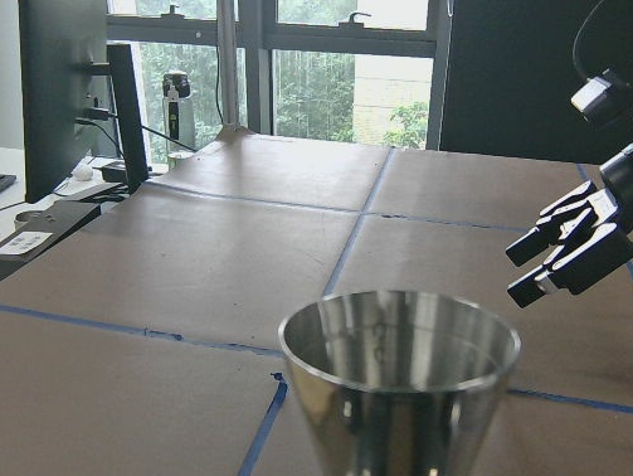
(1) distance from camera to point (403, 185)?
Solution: 109.6 cm
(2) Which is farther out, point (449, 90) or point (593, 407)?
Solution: point (449, 90)
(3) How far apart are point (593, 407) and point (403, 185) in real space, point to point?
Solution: 61.5 cm
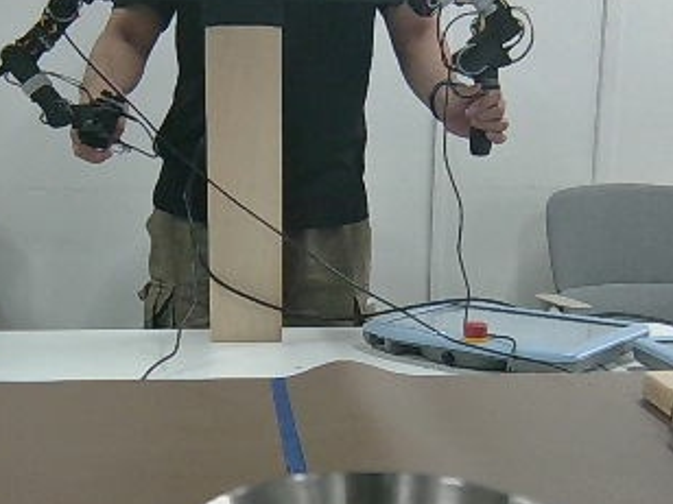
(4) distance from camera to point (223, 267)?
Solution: 130.2 cm
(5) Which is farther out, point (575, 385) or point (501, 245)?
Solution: point (501, 245)
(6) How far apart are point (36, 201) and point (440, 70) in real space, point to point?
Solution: 132.6 cm
